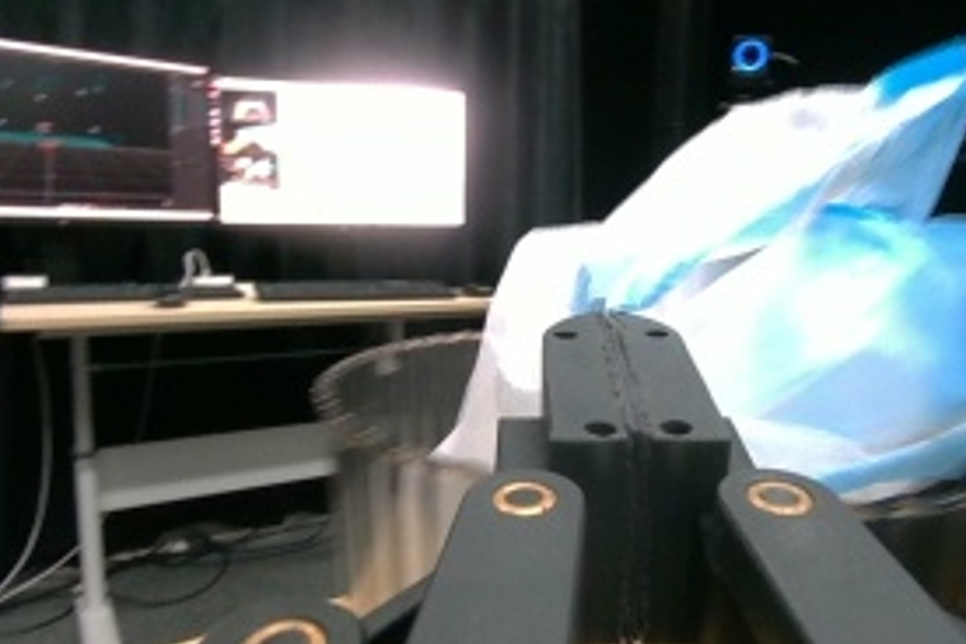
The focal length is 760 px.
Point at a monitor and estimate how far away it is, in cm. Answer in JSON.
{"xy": [19, 131], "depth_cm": 149.0}
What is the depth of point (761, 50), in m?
1.407
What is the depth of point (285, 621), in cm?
5.8
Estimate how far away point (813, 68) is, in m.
1.326
